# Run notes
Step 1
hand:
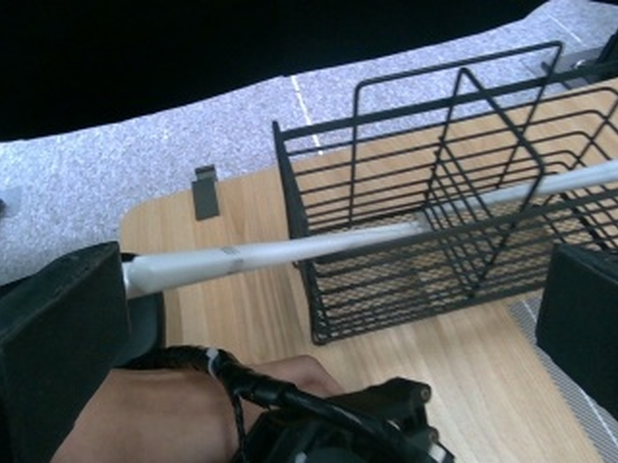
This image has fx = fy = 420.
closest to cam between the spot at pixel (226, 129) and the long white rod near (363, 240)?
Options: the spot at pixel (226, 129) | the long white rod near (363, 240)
the long white rod near (363, 240)
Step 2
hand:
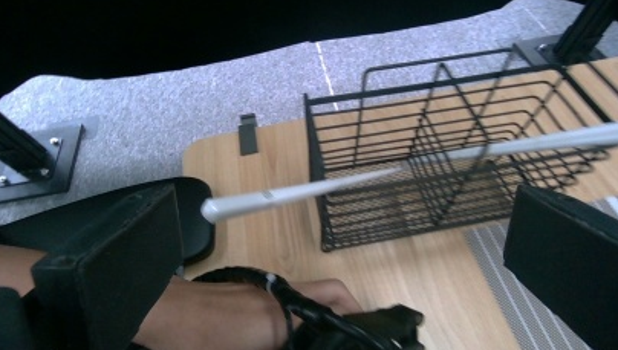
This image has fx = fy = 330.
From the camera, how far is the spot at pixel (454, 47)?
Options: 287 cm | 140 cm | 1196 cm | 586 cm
140 cm
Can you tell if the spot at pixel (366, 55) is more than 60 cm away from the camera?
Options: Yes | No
Yes
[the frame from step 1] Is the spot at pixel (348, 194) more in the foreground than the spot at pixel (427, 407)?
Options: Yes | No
No
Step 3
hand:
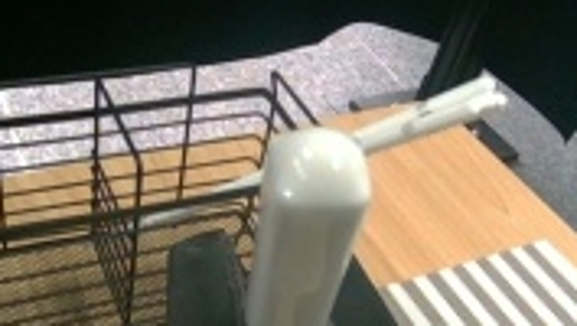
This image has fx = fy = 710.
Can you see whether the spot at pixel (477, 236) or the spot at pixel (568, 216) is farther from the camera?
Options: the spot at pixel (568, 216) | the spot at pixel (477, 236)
the spot at pixel (568, 216)
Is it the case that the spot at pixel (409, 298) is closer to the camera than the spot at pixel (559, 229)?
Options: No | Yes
Yes
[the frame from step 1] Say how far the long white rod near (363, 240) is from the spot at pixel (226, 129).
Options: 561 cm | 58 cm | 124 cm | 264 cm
124 cm
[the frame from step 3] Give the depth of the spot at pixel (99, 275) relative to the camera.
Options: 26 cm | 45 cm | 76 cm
45 cm
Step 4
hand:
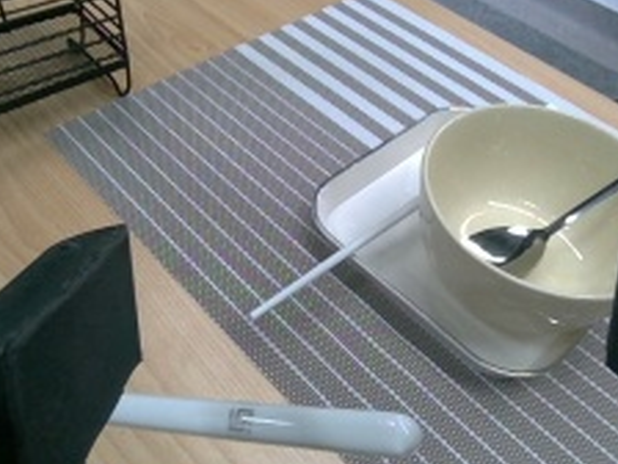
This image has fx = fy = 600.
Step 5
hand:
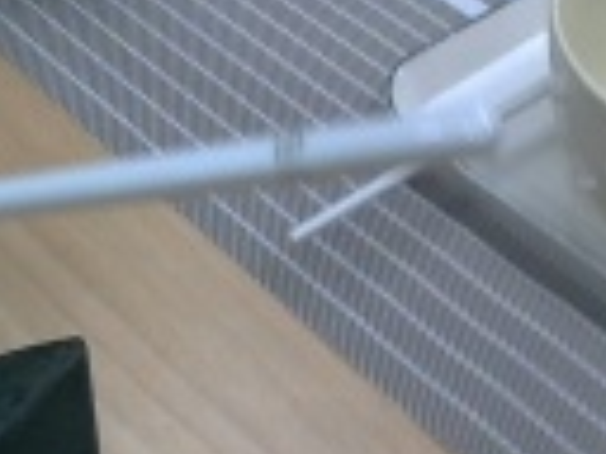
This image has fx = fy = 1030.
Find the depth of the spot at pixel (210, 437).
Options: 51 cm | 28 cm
28 cm
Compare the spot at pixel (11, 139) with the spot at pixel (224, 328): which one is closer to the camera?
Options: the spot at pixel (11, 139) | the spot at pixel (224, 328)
the spot at pixel (224, 328)
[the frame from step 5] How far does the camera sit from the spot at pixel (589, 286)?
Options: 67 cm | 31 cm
31 cm
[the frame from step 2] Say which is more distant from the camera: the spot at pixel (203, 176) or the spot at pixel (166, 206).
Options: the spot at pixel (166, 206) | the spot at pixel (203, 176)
the spot at pixel (203, 176)
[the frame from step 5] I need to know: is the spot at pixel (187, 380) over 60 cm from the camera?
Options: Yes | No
No
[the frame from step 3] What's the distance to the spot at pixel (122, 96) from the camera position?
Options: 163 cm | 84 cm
163 cm
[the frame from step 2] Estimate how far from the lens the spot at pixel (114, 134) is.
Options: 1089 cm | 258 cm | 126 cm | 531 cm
126 cm
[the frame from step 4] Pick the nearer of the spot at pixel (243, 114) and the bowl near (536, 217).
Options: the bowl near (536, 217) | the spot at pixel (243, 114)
the bowl near (536, 217)
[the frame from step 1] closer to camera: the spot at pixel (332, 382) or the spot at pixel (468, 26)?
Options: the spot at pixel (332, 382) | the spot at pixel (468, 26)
the spot at pixel (332, 382)
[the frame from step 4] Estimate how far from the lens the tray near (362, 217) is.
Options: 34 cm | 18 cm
34 cm
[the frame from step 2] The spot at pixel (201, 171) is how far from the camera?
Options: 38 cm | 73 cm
38 cm
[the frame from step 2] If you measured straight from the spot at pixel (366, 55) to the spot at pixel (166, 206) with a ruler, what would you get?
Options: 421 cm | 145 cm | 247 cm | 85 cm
145 cm
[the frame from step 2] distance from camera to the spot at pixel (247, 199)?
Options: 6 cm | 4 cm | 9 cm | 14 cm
14 cm
